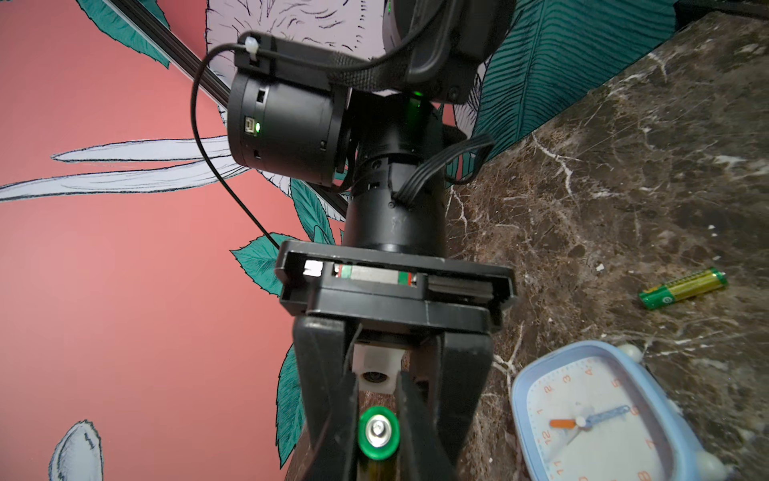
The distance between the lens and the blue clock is 17 cm.
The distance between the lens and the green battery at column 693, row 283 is 20 cm.
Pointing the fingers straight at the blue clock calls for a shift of 14 cm right and 9 cm down.
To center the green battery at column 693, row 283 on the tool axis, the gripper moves 24 cm right and 3 cm down.
